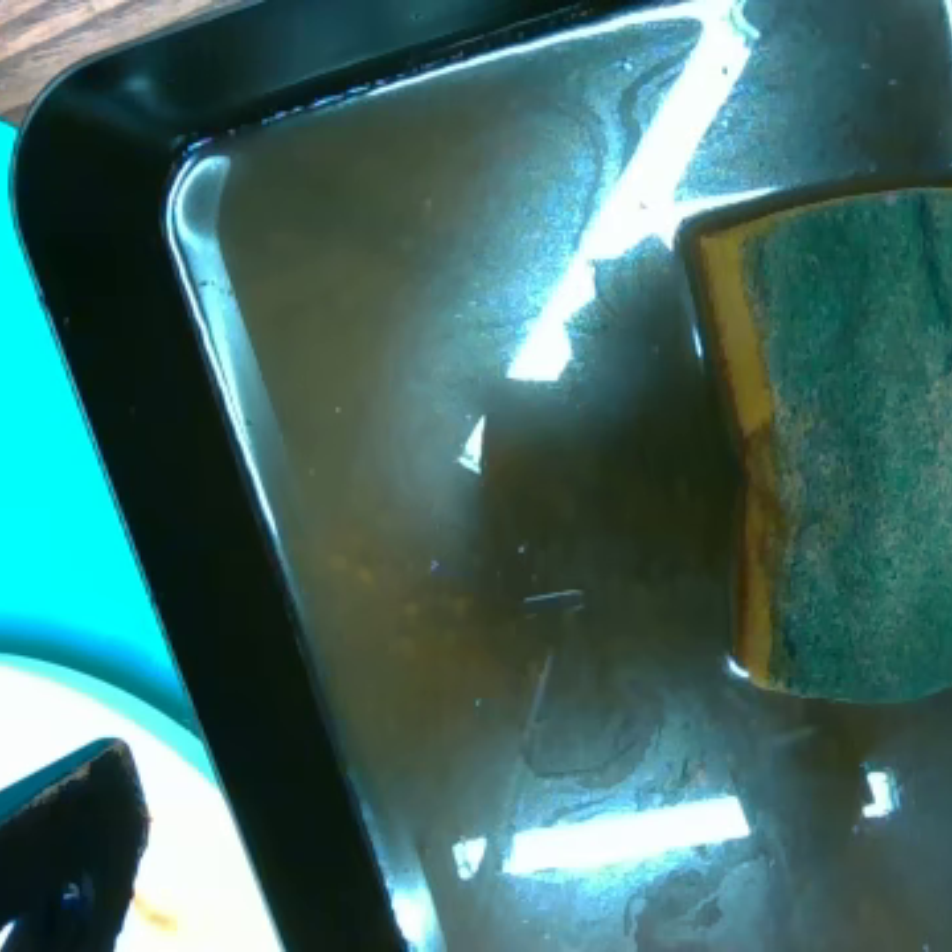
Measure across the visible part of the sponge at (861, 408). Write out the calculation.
Real span ≈ 10.4 cm
Edges: (837, 180), (893, 701)
Span in pixels = √((893 − 837)² + (701 − 180)²) = 524 px
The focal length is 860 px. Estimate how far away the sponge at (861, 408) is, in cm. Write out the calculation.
Depth = focal length × real span ÷ span in pixels = 860 × 10.4 ÷ 524 = 17.1 cm
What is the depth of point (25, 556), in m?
0.215
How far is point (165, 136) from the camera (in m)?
0.178
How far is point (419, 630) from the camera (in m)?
0.205
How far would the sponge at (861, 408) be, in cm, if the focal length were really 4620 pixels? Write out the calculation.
Depth = focal length × real span ÷ span in pixels = 4620 × 10.4 ÷ 524 = 91.7 cm
